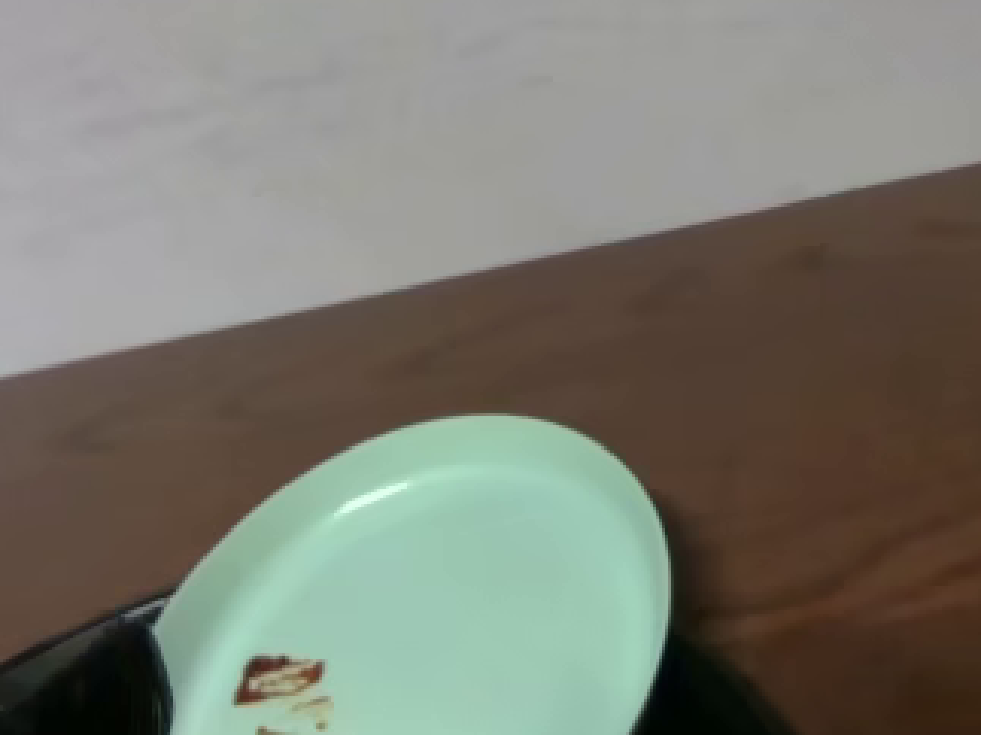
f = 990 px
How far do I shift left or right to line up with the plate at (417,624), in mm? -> Measured sideways from the fingers, the position of the plate is 74 mm left.
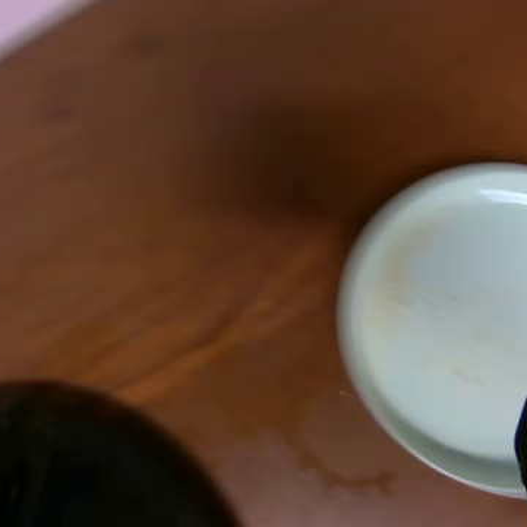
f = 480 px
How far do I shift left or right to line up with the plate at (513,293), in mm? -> Measured sideways from the fingers, the position of the plate is 147 mm right.
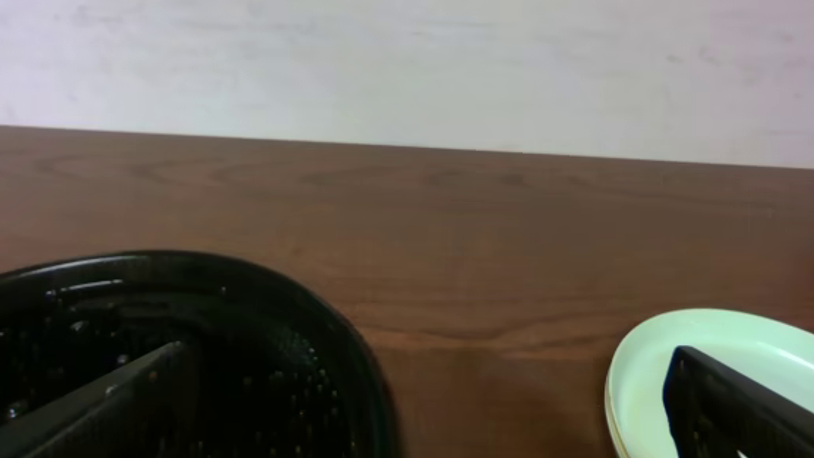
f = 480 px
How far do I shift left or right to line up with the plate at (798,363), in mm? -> Measured sideways from the fingers, the position of the plate is 240 mm right.
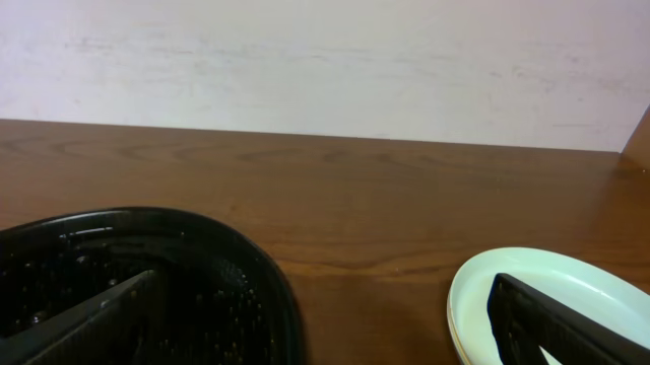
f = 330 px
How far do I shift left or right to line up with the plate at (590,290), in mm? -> Measured sideways from the fingers, the position of the plate is 245 mm right.
